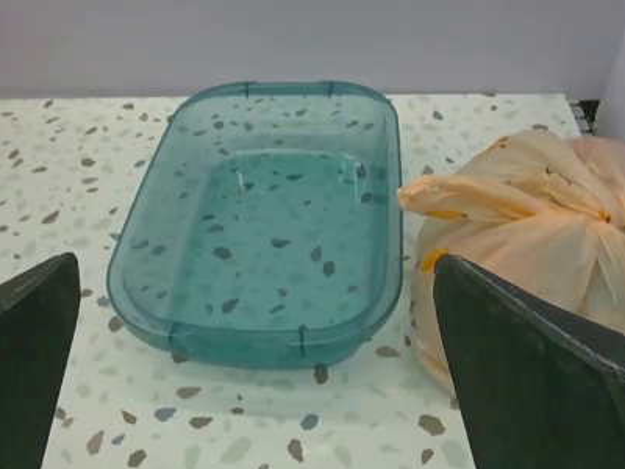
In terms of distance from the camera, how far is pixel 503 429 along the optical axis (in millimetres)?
113

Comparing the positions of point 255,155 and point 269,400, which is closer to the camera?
point 269,400

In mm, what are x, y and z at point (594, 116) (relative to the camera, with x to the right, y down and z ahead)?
(372, -157, 836)

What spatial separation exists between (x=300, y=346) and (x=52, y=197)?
414 mm

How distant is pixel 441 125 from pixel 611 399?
72.6 cm

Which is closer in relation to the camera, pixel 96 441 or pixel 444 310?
pixel 444 310

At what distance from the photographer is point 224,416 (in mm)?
511

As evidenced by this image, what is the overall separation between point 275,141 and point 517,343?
66.9 centimetres

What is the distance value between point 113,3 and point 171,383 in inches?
20.37

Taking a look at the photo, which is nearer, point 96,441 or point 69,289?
point 69,289

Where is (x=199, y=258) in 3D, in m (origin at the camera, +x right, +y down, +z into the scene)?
(-0.119, 0.025, 0.637)

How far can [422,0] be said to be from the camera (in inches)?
29.43

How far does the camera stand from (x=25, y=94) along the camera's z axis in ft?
2.915

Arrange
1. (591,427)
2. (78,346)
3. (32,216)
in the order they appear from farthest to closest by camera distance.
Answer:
(32,216) → (78,346) → (591,427)

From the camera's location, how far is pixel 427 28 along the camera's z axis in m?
0.772

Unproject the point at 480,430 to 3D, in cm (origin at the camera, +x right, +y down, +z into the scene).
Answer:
(3.2, 3.8, 12.5)

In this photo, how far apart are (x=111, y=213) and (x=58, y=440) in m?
0.272

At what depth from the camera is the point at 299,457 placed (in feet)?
1.597

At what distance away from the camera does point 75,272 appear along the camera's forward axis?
0.471 ft

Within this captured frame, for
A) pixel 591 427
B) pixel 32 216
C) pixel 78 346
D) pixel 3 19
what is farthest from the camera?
pixel 3 19

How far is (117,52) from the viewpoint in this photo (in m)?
0.826

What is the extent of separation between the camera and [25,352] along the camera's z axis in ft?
0.371

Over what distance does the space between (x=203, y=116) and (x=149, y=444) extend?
0.378 meters
